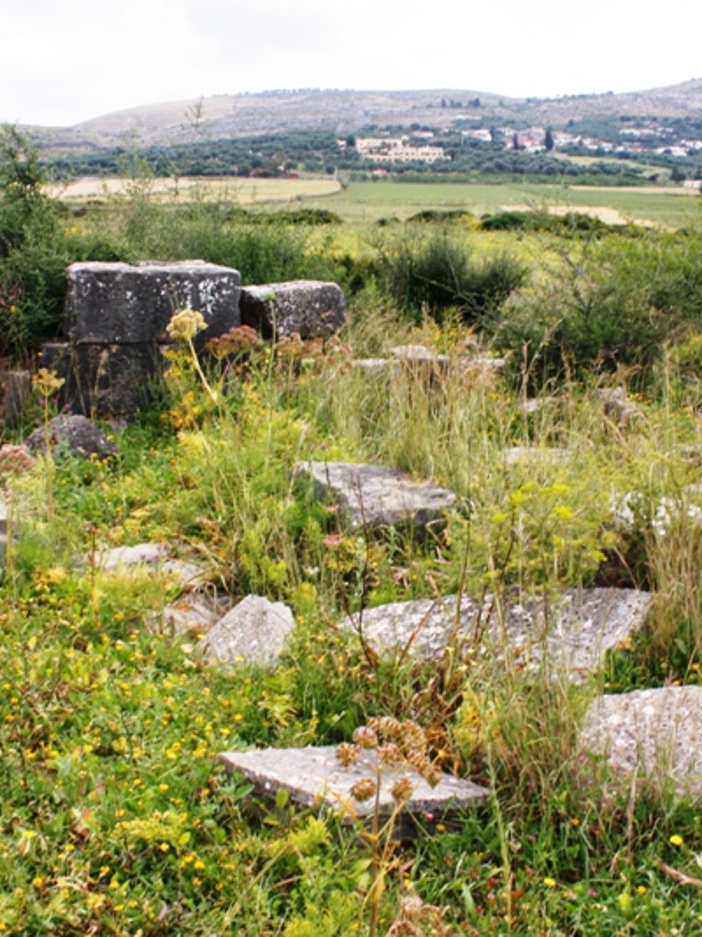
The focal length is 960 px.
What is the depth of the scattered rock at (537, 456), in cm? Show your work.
Edge pixels: (501, 456), (571, 456)
Physical span ~ 36.8 cm
Span in the image = 571 - 501 = 70 px
Distance from the camera = focal length * physical span / span in the image = 960 * 36.8 / 70 = 504.7 cm
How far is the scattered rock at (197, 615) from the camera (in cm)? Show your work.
Edge pixels: (163, 609), (229, 609)
Physical span ~ 31.8 cm
Span in the image = 229 - 163 = 66 px
Distance from the camera = focal length * physical span / span in the image = 960 * 31.8 / 66 = 462.5 cm
